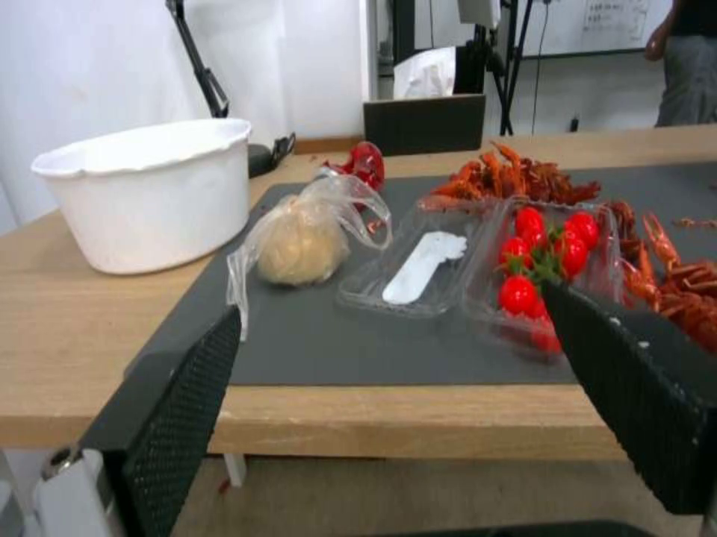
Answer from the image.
<question>What's the range from the camera to pixel (217, 256)?
(a) 73.1 centimetres (b) 129.4 centimetres (c) 229.2 centimetres (d) 41.3 centimetres</question>
<answer>d</answer>
<question>How far apart are pixel (342, 212) and pixel (128, 411) in real space, point to point?
(a) 26.4 centimetres (b) 12.8 centimetres</question>
<answer>a</answer>
<question>What's the length of the vector from pixel (371, 418) to pixel (547, 79)?
(a) 427.4 centimetres (b) 203.2 centimetres (c) 294.7 centimetres</question>
<answer>c</answer>
